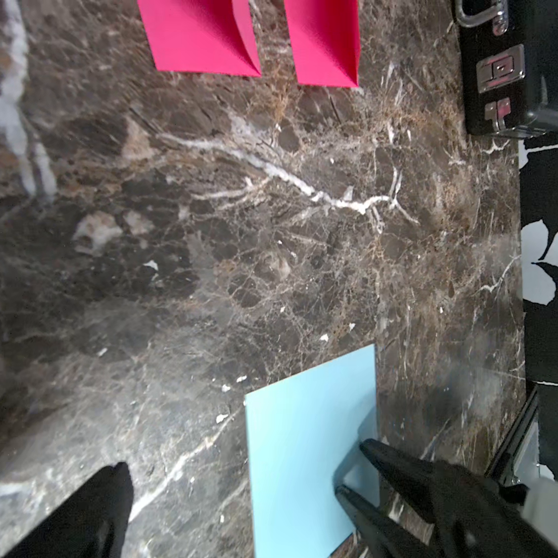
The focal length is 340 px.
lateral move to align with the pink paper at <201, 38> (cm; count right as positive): -4
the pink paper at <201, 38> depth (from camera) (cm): 14
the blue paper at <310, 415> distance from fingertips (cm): 11
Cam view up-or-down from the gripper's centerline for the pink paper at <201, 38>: up
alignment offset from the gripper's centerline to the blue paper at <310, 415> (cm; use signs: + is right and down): 2, 6
